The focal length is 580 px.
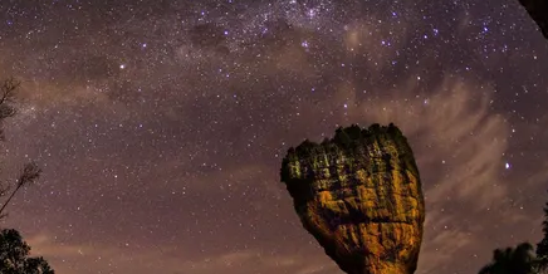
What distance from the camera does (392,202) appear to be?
30.0 metres

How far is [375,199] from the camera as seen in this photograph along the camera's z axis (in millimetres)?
29598

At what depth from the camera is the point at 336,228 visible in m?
29.6

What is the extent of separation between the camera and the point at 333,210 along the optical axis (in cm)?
2944

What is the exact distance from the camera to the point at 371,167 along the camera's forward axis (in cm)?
3036

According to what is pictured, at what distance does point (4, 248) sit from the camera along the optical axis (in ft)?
40.1

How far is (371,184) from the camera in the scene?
2974cm

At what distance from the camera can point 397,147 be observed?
31.3m
